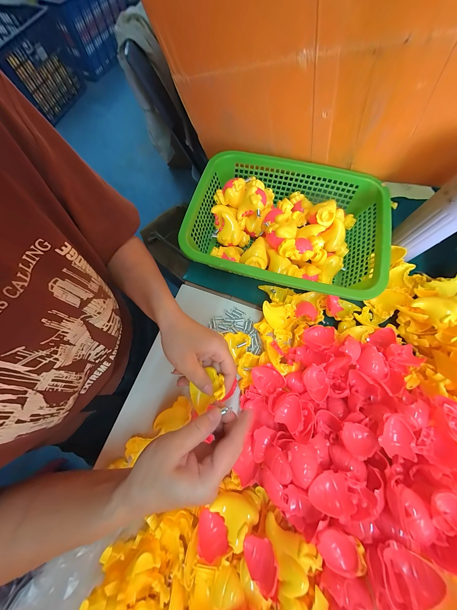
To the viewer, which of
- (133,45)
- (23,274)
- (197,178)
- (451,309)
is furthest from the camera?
(197,178)

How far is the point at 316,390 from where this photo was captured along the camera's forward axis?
302 mm

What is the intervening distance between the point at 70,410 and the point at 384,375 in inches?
17.66

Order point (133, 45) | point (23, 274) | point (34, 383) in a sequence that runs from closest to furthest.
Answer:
point (23, 274), point (34, 383), point (133, 45)

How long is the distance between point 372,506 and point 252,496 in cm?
14.7

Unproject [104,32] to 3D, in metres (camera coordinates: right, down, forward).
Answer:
(-0.978, -2.150, 1.570)

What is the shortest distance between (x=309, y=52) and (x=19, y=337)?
19.75 inches

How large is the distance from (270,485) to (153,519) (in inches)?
6.23

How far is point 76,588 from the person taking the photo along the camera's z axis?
250 millimetres

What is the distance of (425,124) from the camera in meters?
0.302

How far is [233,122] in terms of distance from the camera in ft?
1.312

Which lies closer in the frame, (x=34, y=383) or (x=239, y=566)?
(x=34, y=383)

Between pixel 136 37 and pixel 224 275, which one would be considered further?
pixel 136 37

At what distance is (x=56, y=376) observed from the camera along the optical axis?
0.232 meters

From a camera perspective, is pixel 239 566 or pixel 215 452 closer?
pixel 215 452

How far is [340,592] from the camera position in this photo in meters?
0.204

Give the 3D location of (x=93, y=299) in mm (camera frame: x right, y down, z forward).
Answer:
(-165, -6, 243)

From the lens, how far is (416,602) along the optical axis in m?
0.179

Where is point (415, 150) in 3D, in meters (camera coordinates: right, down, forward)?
(0.318, -0.263, 0.338)

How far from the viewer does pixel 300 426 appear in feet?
0.912

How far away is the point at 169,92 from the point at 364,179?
739mm

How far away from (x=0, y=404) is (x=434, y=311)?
0.568 m

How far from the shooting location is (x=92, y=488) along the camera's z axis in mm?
202
